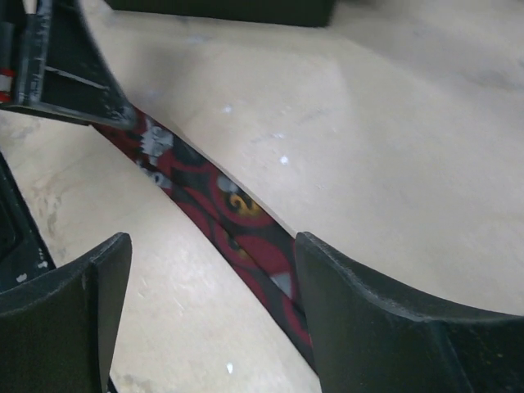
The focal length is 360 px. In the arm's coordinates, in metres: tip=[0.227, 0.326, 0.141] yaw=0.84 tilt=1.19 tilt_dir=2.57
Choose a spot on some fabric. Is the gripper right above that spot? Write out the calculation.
Fabric: at (254, 243)
Where the gripper would land: (278, 263)
Gap right in the image ≈ -0.018 m
Gap up in the image ≈ 0.016 m
Image right, in the arm's axes = (cos(yaw), sin(yaw)) = (cos(0.84), sin(0.84)) = (0.667, 0.745)
Image up, in the arm's axes = (-sin(yaw), cos(yaw)) = (-0.745, 0.667)
Move = gap right · image right + gap up · image up = -0.018 · (0.667, 0.745) + 0.016 · (-0.745, 0.667) = (-0.024, -0.003) m
Target = tip + move = (0.227, 0.326) + (-0.024, -0.003) = (0.203, 0.323) m
Length of the move = √((-0.024)² + (-0.003)²) = 0.024 m
Lined up (within 0.02 m)? 0.024 ≥ 0.02, so no
